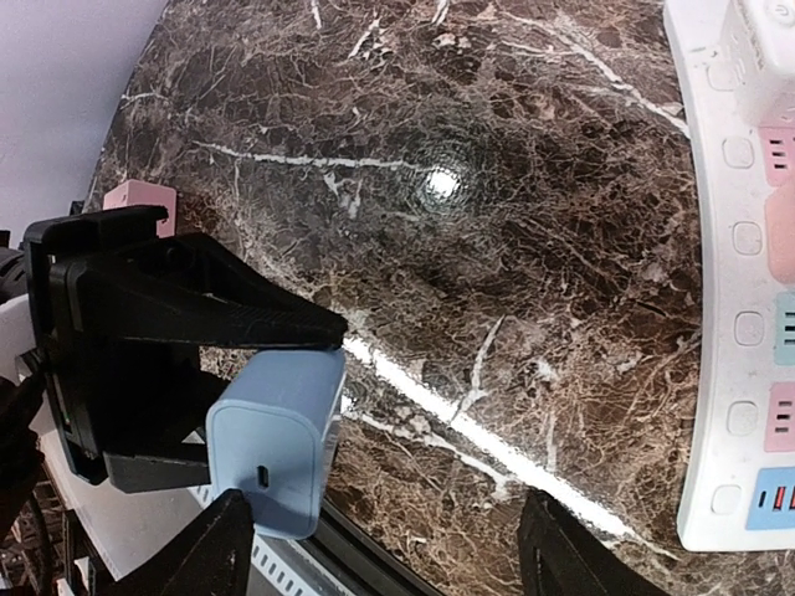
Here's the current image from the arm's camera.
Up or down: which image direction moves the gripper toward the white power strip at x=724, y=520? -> down
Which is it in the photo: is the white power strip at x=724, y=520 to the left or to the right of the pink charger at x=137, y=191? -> right
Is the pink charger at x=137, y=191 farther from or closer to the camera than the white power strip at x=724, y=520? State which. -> farther
